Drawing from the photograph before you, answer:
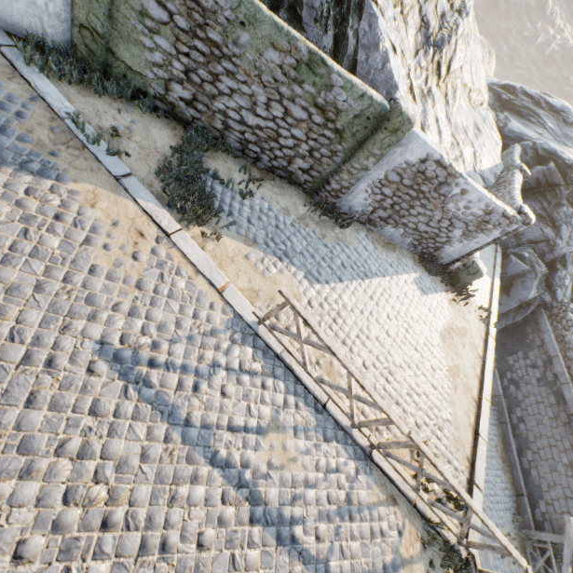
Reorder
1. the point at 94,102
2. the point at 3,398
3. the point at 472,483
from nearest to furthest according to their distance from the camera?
the point at 3,398
the point at 94,102
the point at 472,483

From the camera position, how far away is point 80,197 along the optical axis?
17.1 feet

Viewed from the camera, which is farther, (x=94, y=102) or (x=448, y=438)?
(x=448, y=438)

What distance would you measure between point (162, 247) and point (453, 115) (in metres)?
13.9

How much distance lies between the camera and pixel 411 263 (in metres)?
10.7

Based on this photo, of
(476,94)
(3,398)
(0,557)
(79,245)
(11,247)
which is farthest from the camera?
(476,94)

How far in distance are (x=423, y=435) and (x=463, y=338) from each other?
464cm

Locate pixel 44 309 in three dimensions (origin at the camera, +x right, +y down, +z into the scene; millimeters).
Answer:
(-3429, 335, 4229)

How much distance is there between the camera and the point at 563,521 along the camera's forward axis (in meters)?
12.2

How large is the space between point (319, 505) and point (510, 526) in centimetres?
1316

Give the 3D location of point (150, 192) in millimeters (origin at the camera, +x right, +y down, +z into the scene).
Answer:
(-2740, -1886, 6041)

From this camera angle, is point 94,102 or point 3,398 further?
point 94,102

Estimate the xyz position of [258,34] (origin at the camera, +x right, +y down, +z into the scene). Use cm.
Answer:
(-54, -486, 585)

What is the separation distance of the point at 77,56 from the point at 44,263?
190 inches

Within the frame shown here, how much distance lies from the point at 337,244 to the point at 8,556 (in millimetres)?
8241

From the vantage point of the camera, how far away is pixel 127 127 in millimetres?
6439

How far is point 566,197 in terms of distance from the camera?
52.8ft

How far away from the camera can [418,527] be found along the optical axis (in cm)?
603

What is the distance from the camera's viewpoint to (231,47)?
19.8ft

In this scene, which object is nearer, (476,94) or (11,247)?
(11,247)

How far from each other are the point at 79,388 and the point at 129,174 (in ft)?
13.2

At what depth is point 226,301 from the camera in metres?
5.88

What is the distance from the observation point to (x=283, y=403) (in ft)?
18.4
